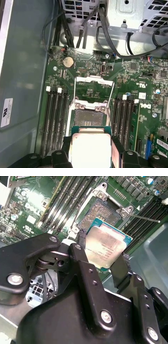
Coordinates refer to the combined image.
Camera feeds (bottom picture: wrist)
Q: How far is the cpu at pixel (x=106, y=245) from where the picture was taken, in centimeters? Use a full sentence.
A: From where the picture was taken, the cpu at pixel (x=106, y=245) is about 14.1 centimeters away.
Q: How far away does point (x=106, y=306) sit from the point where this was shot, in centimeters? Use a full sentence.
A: Point (x=106, y=306) has a depth from the camera of 6.8 centimeters.
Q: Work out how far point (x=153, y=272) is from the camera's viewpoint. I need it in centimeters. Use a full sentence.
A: The camera is separated from point (x=153, y=272) by 19.7 centimeters.
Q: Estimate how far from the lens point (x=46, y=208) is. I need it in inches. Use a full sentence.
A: Point (x=46, y=208) has a depth from the camera of 8.9 inches.
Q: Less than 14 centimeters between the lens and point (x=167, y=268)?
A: no
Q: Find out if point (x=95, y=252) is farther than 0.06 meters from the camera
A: yes
